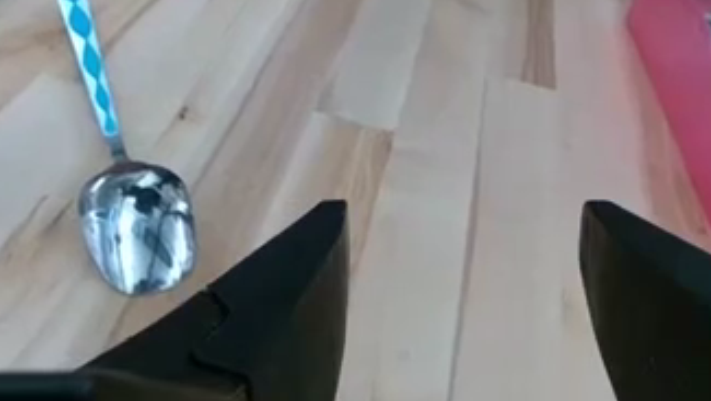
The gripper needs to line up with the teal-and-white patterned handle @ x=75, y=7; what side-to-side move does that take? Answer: Left by 7.2 in.
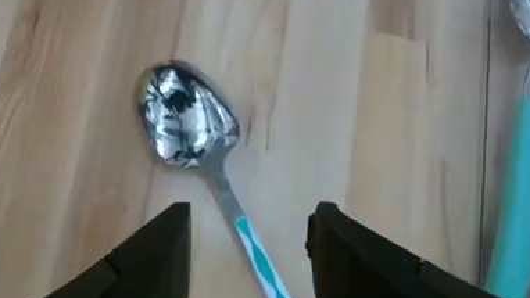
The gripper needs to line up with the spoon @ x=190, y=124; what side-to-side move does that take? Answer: Left by 0.7 in.
